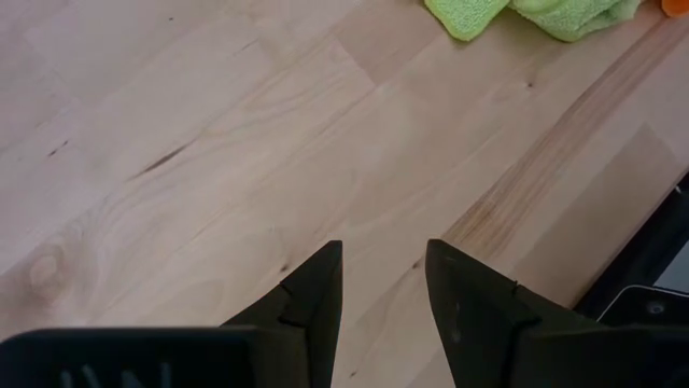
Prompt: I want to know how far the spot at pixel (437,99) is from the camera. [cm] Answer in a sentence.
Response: It's 22.2 centimeters away.

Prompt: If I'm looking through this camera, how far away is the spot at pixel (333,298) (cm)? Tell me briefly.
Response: Close to 8.4 centimeters.

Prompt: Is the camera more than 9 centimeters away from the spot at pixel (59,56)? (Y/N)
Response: Y.

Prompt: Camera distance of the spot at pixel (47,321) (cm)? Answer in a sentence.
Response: That's 17.0 centimeters.

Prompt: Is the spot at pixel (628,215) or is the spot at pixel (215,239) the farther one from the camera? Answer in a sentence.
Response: The spot at pixel (628,215) is the more distant one.

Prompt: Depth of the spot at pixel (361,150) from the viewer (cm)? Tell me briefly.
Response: About 20.9 centimeters.

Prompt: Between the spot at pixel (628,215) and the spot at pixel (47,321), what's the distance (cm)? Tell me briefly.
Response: 35.3 centimeters or so.

